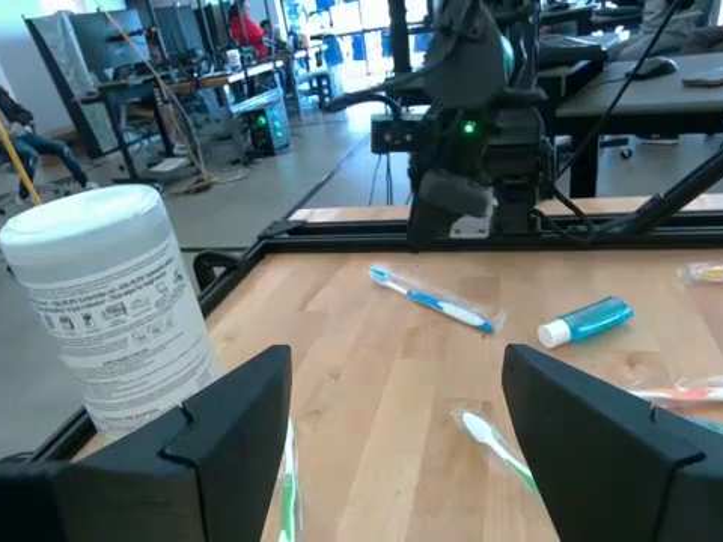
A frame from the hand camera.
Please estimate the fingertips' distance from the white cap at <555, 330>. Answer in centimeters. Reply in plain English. It's 38.5cm.
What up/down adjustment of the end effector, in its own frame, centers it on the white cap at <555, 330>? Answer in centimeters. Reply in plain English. Move 14.5cm down.
